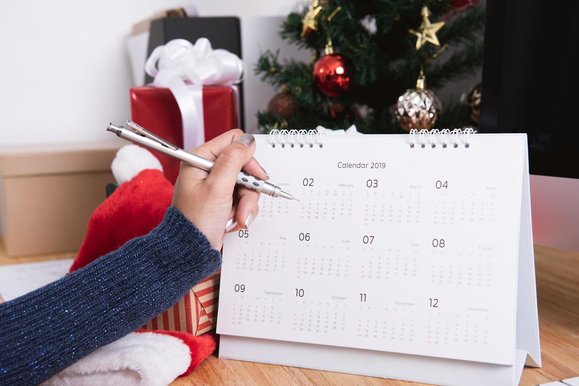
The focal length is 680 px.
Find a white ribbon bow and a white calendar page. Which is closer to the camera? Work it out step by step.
White ribbon bow: at (191, 79), depth ≈ 70.7 cm
White calendar page: at (381, 248), depth ≈ 47.2 cm
Comparison: 47.2 < 70.7
Closer to the camera: white calendar page
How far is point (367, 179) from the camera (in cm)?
48.4
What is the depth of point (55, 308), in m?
0.429
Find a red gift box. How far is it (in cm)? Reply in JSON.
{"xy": [169, 117], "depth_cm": 70.5}
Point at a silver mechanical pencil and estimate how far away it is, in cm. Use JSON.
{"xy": [190, 158], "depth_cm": 46.1}
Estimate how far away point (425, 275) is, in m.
0.460
